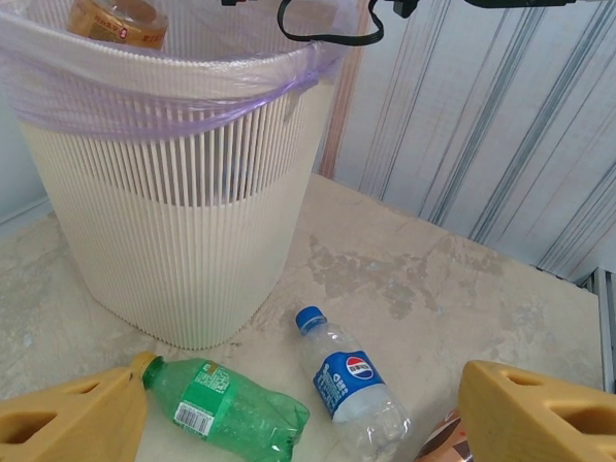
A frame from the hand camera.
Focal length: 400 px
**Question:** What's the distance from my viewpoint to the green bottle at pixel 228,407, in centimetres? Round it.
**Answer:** 32cm.

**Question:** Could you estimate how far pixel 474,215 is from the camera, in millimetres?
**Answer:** 691mm.

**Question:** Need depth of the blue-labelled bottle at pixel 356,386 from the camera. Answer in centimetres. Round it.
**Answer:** 35cm.

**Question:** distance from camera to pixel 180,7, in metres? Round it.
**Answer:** 0.41m.

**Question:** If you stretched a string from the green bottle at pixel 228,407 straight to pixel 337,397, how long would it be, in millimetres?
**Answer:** 98mm.

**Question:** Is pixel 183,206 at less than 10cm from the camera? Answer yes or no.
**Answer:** No.

